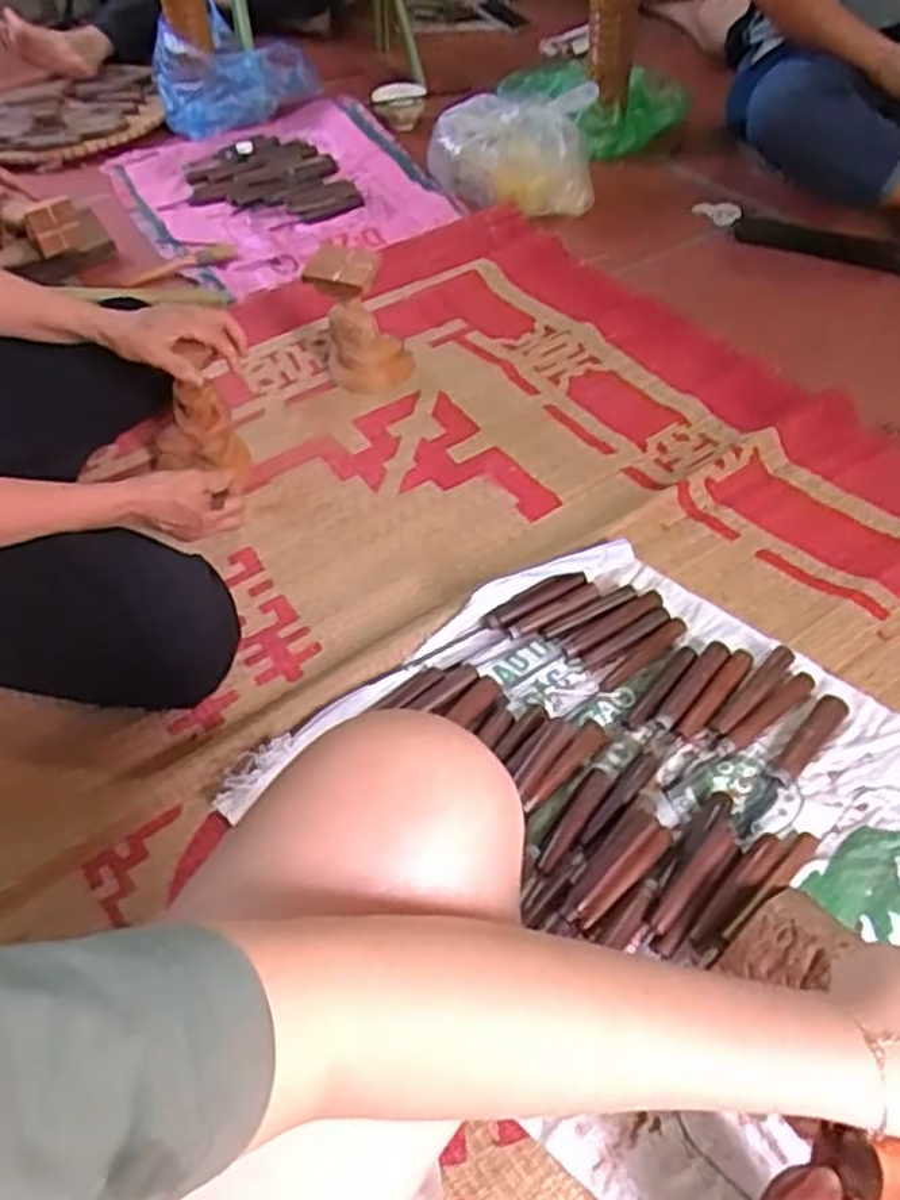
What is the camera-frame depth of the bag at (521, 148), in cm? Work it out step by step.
Edge pixels: (426, 160), (589, 160)
Physical span across the line of sight ≈ 27.4 cm
Span in pixels = 589 − 426 = 163 px
Focal length ≈ 860 px
Distance from the camera = focal length × physical span / span in pixels = 860 × 27.4 / 163 = 144.6 cm
